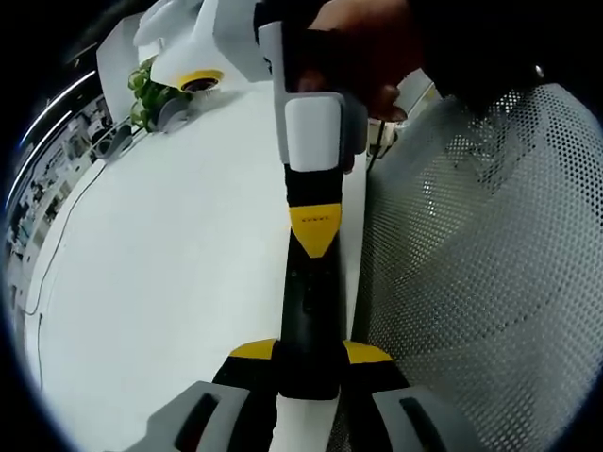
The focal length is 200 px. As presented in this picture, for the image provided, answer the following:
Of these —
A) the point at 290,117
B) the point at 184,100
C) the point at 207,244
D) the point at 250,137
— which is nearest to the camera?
the point at 290,117

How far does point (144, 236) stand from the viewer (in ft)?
0.590

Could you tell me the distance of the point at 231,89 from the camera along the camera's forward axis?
62.1 cm

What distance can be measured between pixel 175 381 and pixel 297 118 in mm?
180

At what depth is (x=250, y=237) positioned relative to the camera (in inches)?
6.66

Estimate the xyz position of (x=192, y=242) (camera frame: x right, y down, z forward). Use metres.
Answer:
(-0.105, 0.014, 0.170)

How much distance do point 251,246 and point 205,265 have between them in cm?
4.4

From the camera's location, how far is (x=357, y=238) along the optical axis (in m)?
0.163

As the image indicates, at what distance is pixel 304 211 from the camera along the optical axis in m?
0.094

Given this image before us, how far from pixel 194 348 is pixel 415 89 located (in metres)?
1.070

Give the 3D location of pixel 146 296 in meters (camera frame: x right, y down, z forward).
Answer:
(-0.146, 0.061, 0.135)

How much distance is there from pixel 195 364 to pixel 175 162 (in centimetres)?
29.9

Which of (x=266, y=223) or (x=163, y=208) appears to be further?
(x=163, y=208)

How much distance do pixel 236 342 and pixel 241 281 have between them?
4.6cm

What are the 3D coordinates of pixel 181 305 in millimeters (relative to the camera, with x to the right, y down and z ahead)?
(-99, 62, 132)

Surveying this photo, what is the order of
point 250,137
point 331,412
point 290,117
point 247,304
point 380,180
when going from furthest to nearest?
point 250,137, point 380,180, point 247,304, point 331,412, point 290,117

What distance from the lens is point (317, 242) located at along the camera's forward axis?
107mm

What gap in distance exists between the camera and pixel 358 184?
0.205 metres

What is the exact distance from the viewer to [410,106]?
0.685 metres

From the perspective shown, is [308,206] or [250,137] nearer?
[308,206]

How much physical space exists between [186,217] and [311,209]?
0.163m

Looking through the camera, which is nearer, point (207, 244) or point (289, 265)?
point (289, 265)

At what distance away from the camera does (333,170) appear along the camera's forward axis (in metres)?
0.078
